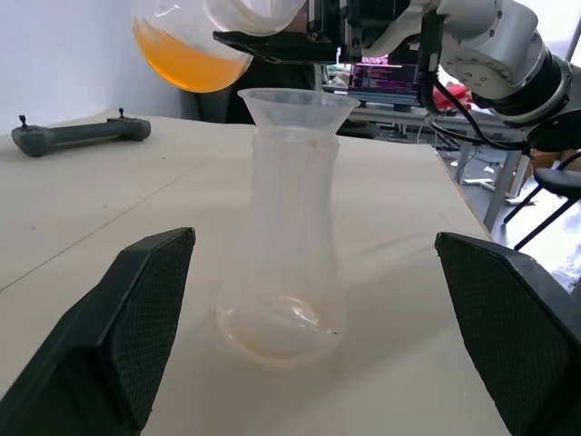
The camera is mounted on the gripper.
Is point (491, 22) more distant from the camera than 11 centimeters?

yes

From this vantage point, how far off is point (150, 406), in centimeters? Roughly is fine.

about 7 centimeters

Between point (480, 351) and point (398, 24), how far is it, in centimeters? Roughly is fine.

about 23 centimeters

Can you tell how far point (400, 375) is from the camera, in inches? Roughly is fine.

about 8 inches

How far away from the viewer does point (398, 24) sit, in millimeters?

about 236 millimeters

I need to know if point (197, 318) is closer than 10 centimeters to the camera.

no

